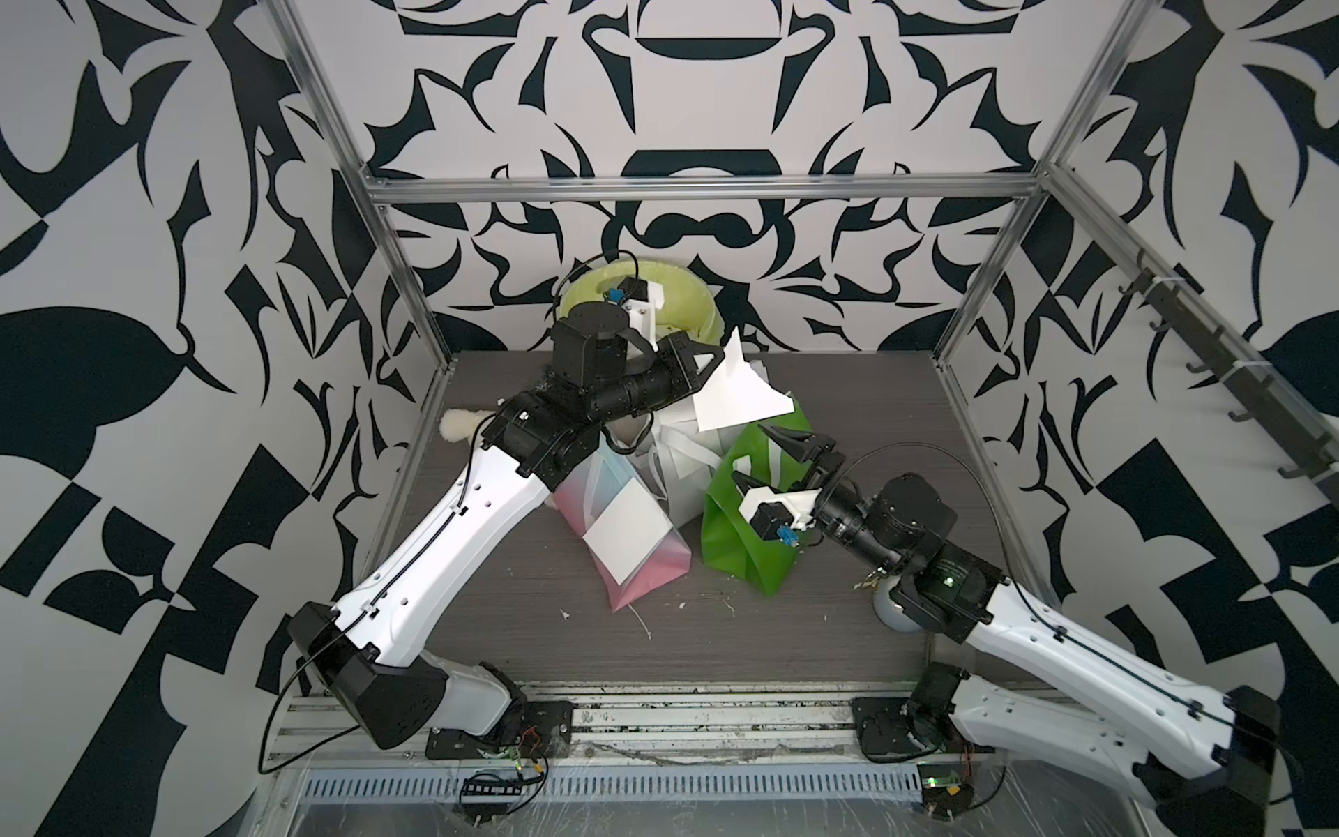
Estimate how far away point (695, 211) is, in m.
1.03
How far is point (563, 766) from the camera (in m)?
0.72
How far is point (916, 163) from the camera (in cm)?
95.3
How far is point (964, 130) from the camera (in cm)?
90.0
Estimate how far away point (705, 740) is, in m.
0.74
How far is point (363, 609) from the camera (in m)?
0.40
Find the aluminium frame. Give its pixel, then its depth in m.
(818, 713), 0.767 m
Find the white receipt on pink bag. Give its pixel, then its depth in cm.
(627, 531), 78.3 cm
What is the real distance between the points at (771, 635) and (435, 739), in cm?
51.0
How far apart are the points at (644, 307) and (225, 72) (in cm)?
63.8
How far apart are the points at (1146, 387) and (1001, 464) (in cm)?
37.6
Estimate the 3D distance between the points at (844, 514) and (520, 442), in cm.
34.2
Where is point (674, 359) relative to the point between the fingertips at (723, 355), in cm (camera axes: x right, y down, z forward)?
-6.1, 1.3, -8.6
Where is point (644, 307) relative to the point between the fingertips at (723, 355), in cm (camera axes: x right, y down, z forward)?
-9.4, -4.9, -5.0
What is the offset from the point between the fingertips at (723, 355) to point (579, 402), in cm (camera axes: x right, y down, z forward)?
-14.9, 5.9, -15.4
